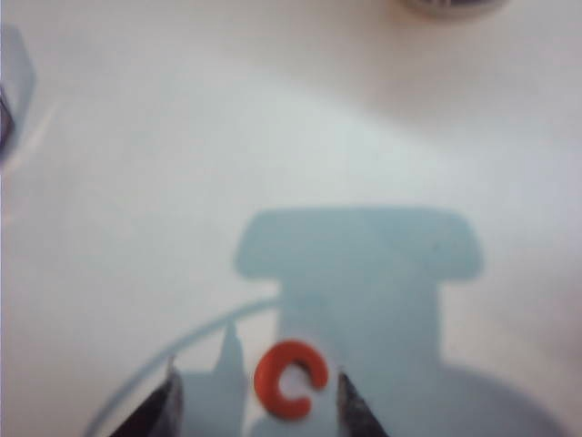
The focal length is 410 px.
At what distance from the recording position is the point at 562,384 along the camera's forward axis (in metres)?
0.126

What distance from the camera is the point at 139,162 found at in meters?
0.166

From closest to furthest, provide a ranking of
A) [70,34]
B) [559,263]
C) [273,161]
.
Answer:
[559,263] < [273,161] < [70,34]

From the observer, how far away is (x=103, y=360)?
148 mm

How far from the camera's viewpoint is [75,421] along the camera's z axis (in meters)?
0.144

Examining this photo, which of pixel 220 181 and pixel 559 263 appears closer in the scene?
pixel 559 263

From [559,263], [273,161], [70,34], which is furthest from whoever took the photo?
[70,34]

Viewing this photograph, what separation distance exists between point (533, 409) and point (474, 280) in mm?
41

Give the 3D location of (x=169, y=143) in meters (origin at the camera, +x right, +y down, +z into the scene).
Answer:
(-0.051, -0.030, 0.166)

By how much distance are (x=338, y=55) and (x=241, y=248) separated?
85mm

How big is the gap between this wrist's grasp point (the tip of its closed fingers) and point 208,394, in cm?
5.4

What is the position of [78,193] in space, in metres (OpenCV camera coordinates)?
(-0.087, -0.010, 0.167)

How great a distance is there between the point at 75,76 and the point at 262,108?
0.087m

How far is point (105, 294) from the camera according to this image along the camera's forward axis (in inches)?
6.07

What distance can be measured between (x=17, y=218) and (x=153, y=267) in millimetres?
63

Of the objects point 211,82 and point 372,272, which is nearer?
point 372,272

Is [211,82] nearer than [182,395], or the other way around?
[182,395]

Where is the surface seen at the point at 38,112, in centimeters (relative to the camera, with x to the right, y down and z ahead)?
(-11.1, -4.5, 17.9)

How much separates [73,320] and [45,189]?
0.055m

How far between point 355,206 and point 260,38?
0.082 metres

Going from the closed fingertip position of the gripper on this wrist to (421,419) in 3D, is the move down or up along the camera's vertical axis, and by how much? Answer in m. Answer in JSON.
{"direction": "down", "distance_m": 0.025}

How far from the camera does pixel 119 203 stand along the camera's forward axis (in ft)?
0.534

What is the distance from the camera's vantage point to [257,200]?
15.5cm

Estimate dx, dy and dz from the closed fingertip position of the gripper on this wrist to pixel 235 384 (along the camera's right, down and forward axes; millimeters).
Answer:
(-12, 19, 44)

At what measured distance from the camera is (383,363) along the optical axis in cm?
13.4

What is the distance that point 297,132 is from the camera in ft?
0.523

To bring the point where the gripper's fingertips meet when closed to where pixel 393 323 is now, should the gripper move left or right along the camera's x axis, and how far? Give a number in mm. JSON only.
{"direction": "right", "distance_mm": 41}
